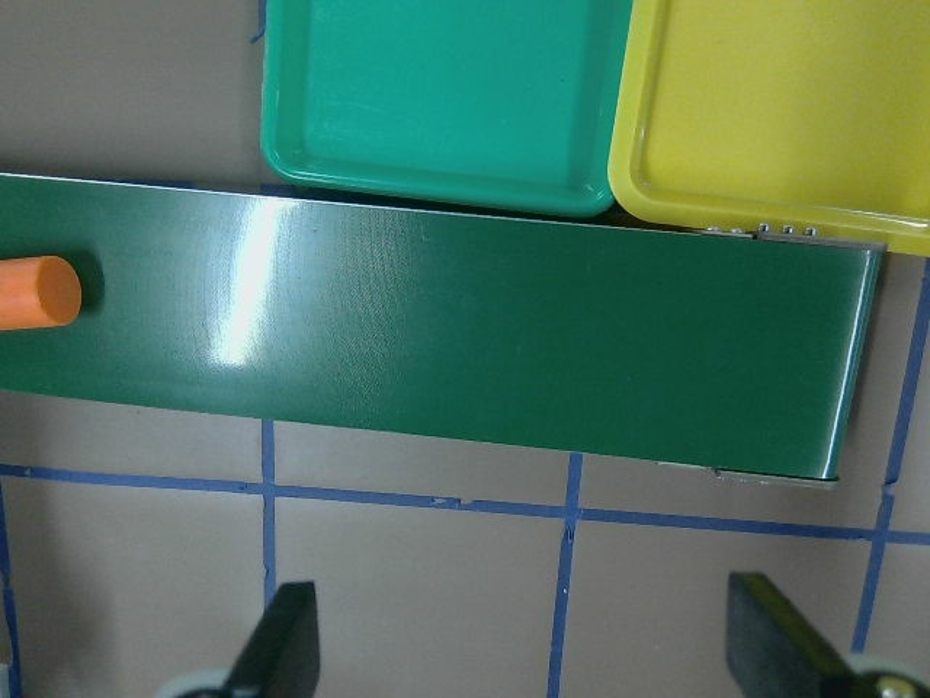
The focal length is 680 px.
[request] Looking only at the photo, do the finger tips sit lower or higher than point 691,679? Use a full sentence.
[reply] The finger tips are higher in the photo.
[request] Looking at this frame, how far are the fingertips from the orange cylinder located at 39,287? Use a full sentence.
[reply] The orange cylinder located at 39,287 sits 39.5 cm from the gripper's fingertips.
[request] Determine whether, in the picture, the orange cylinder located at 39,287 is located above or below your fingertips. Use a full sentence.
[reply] The orange cylinder located at 39,287 appears above the fingertips in the picture.
